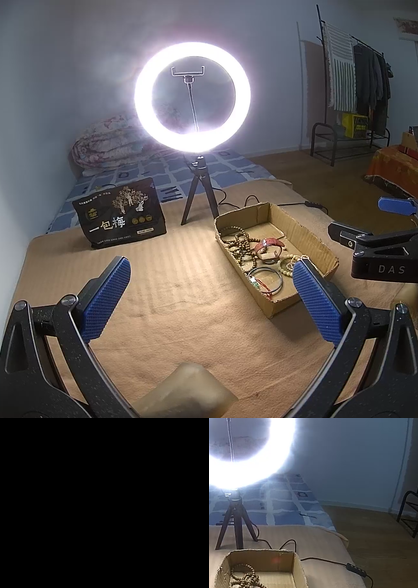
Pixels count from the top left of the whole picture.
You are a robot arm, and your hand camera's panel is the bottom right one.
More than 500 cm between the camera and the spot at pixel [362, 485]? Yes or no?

no

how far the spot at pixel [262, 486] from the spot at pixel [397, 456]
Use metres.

1.558 m

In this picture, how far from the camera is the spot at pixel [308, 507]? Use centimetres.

92.1 cm

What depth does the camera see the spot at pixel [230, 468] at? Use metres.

0.382 m

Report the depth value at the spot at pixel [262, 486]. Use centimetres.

115.1 cm

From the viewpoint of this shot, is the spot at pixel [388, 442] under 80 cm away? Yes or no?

no

